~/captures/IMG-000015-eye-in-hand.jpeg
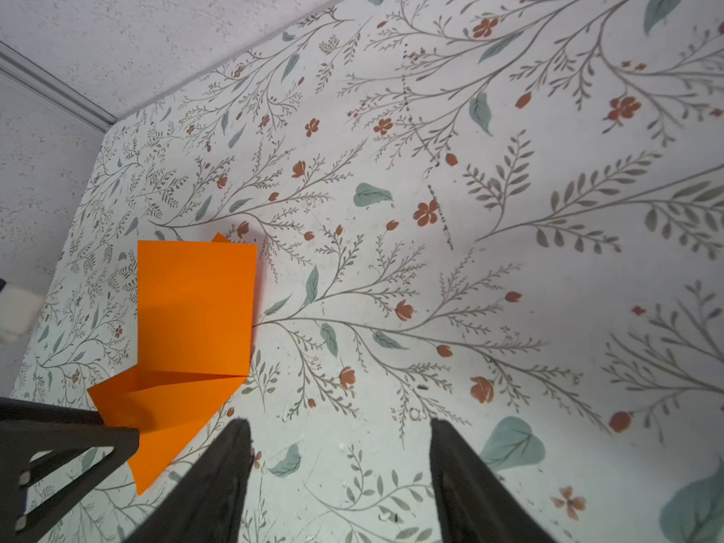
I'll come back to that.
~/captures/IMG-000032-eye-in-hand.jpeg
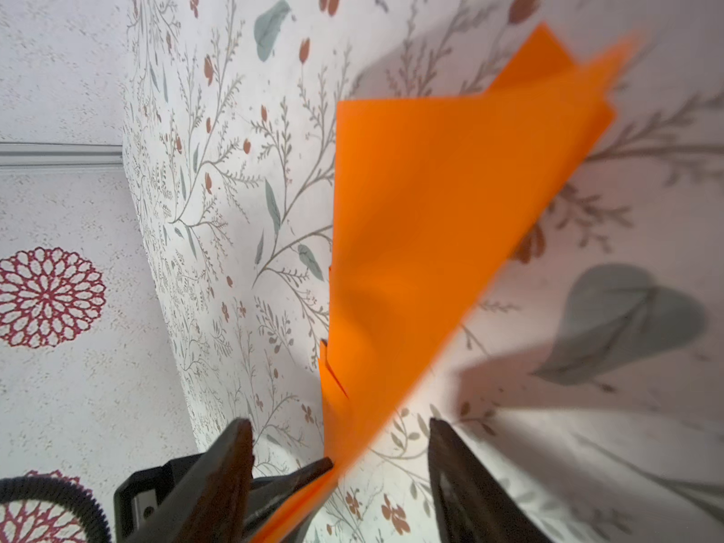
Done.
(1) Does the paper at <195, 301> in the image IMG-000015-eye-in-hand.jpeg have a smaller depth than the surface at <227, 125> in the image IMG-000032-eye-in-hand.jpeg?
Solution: nope
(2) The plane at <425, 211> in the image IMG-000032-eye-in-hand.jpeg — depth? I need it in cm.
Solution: 9.3
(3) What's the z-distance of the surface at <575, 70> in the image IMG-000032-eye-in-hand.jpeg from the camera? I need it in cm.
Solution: 6.3
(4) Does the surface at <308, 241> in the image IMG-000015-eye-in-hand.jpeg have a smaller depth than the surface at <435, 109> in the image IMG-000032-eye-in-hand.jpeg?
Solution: nope
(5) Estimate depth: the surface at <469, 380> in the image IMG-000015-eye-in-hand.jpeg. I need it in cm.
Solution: 16.3
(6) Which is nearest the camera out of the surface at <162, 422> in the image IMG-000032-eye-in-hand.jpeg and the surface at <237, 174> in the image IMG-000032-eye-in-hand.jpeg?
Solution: surface at <237, 174> in the image IMG-000032-eye-in-hand.jpeg
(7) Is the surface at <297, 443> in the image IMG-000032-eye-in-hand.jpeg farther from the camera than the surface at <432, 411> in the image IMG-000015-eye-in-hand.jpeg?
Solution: yep
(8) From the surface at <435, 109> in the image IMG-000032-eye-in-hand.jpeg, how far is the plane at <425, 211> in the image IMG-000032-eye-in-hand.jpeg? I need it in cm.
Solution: 2.6
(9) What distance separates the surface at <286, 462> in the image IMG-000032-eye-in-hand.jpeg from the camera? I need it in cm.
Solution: 22.9
